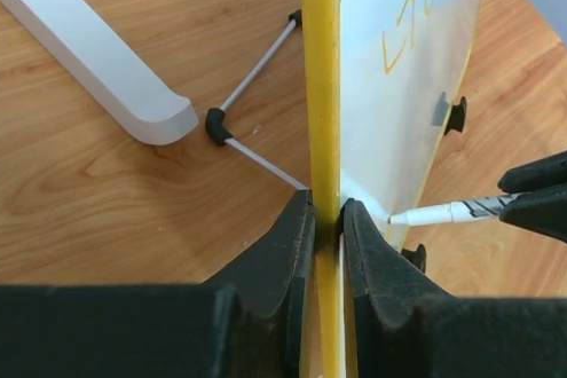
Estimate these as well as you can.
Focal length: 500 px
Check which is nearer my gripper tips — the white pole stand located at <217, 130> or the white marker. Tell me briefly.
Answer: The white marker.
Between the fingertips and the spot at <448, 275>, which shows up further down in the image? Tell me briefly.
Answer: The spot at <448, 275> is further down in the image.
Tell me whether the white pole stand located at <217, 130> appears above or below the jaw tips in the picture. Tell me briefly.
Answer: In the picture, the white pole stand located at <217, 130> is above the jaw tips.
